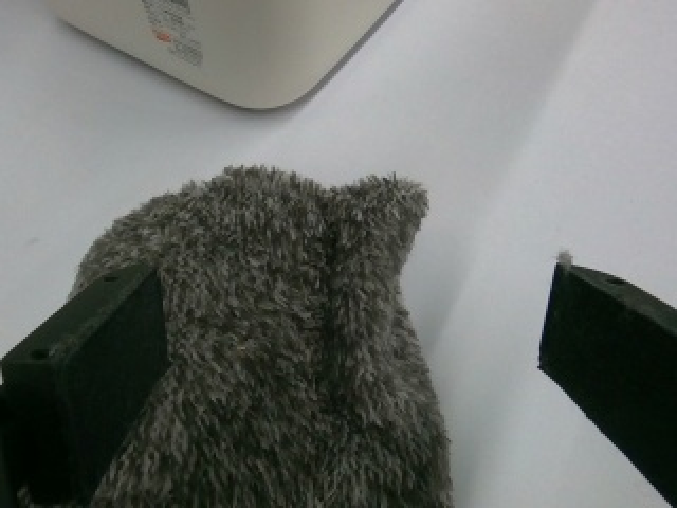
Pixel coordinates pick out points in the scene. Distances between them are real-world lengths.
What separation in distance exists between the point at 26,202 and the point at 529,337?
0.216m

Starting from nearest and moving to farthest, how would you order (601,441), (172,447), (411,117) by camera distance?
(172,447)
(601,441)
(411,117)

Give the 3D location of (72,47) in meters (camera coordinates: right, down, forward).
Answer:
(-0.143, -0.111, 0.238)

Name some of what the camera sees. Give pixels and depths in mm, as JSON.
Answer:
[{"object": "cloth", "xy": [288, 350], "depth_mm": 138}]

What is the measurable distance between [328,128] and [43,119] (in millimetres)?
139

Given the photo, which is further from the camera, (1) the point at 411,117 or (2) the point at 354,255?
(1) the point at 411,117

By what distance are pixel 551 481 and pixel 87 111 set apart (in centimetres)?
24.9

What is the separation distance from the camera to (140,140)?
0.690 feet

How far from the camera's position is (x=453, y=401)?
0.537 feet

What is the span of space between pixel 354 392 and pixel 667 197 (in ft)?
0.567

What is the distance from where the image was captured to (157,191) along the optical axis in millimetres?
198

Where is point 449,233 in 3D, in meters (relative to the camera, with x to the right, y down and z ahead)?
(0.046, -0.008, 0.195)

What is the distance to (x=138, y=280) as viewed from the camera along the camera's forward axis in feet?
0.270

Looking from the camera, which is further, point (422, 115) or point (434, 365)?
point (422, 115)

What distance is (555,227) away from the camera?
198 millimetres

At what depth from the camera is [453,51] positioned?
24.6cm

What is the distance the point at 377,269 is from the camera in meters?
0.137

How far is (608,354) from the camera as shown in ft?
0.267
